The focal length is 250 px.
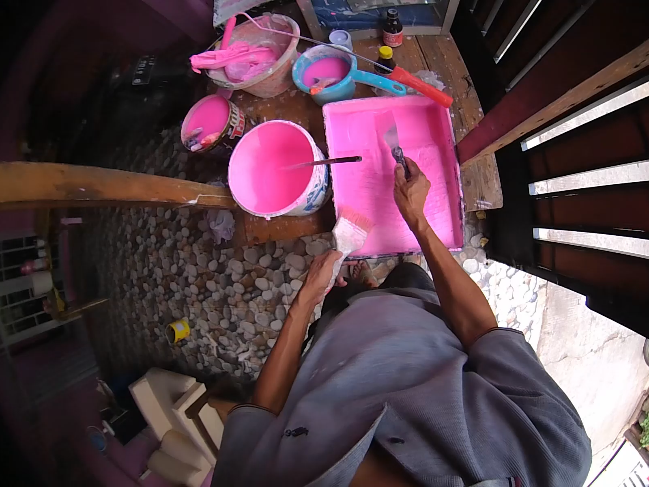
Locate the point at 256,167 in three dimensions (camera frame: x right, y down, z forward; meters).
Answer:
(-0.159, -0.173, 0.541)

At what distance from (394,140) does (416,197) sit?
14.9 cm

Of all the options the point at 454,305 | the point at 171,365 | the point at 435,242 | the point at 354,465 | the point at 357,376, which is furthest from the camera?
the point at 171,365

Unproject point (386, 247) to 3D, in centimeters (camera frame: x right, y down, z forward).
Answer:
(13.2, 0.8, 52.7)

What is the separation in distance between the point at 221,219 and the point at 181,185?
0.214m

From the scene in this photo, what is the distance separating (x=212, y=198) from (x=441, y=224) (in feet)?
1.642

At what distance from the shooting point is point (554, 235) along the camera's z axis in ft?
3.757

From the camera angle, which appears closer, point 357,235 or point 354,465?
point 354,465

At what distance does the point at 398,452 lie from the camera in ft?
0.446

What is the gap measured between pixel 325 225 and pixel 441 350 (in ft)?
1.329

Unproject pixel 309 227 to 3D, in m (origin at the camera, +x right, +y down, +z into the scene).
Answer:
(-0.037, -0.040, 0.614)

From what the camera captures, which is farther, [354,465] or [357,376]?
[357,376]

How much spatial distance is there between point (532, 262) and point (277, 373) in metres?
0.990

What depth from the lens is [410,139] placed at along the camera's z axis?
51.2 centimetres

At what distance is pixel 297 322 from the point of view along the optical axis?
0.411 meters

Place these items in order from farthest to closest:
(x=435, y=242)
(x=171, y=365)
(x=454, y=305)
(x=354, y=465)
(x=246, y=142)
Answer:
(x=171, y=365), (x=246, y=142), (x=435, y=242), (x=454, y=305), (x=354, y=465)

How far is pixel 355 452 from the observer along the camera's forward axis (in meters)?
0.144

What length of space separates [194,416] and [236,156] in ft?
5.065

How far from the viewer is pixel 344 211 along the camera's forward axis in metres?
0.506

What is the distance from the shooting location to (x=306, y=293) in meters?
0.429

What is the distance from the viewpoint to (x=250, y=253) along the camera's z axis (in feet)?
4.783

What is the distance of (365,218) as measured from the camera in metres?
0.520

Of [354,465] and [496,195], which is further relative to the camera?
[496,195]
